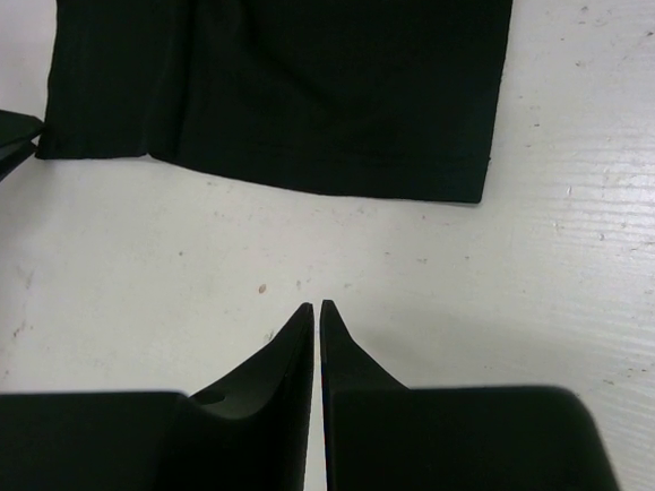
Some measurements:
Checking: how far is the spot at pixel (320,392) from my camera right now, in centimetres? Close to 7.7 centimetres.
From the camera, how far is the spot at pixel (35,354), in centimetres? Estimated at 36.2 centimetres.
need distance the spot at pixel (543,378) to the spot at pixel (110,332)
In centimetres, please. It's about 28.0 centimetres.
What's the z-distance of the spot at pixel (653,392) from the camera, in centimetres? It's about 15.8 centimetres away.
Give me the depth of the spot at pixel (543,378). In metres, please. The depth is 0.176 metres.
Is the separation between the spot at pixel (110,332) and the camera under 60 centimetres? yep
